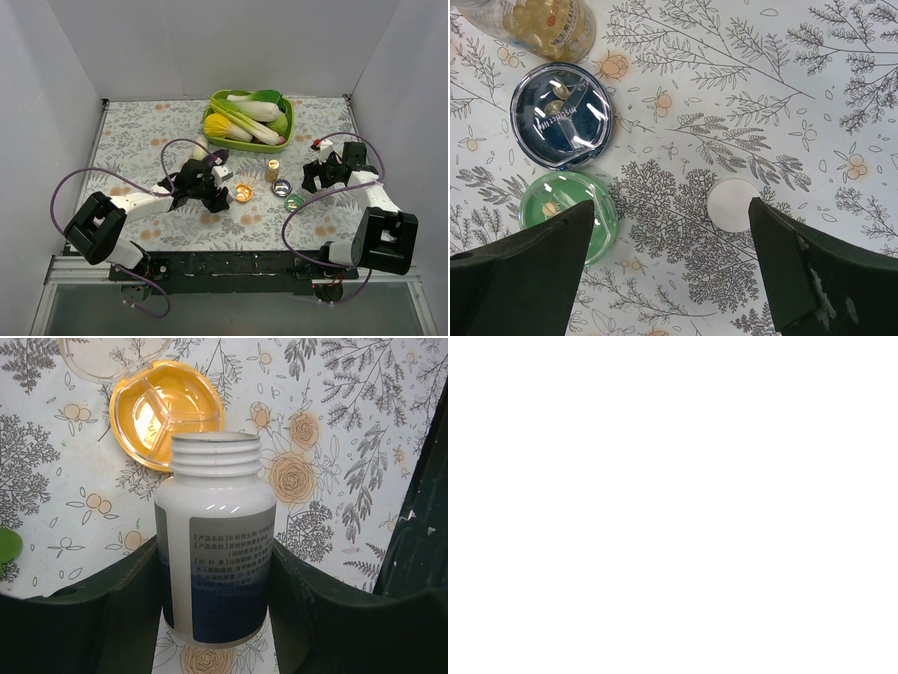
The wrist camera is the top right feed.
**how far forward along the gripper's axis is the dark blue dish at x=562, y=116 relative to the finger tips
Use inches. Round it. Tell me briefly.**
Around 3 inches forward.

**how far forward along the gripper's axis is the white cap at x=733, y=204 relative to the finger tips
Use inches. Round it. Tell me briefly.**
Around 1 inch forward.

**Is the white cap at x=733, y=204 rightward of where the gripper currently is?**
Yes.

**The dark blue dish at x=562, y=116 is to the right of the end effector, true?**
No.

